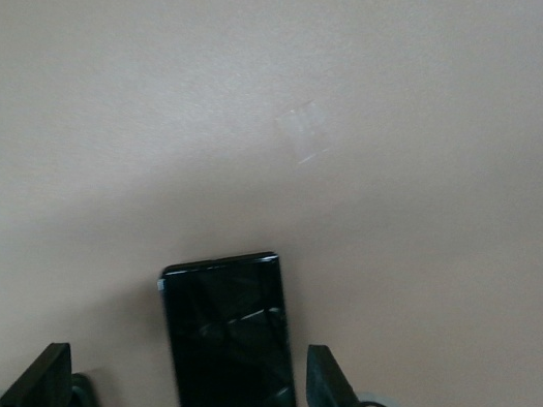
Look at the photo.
The sideways correction needed to align the end effector with the slim black phone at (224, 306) is 1.6 centimeters right.
